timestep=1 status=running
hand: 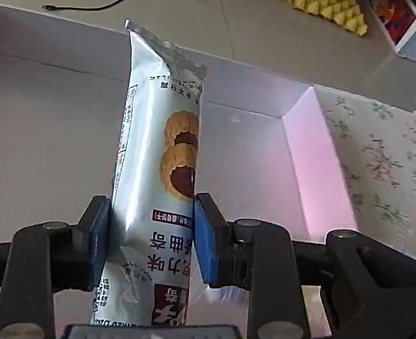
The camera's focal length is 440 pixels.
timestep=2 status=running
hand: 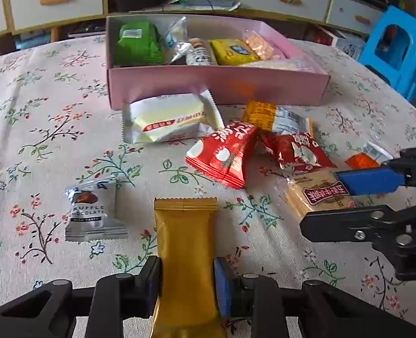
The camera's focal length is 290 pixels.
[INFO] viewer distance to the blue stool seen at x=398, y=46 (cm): 131.0
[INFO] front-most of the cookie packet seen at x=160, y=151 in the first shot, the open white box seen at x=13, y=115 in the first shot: cookie packet
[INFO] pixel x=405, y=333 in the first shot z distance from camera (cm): 6.3
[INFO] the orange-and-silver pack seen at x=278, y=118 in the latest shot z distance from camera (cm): 27.0
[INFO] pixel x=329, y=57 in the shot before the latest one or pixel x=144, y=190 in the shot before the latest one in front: pixel x=144, y=190 in the shot before the latest one
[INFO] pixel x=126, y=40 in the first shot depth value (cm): 27.4
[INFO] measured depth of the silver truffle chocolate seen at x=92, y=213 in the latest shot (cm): 16.1
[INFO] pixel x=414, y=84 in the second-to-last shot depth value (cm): 123.8
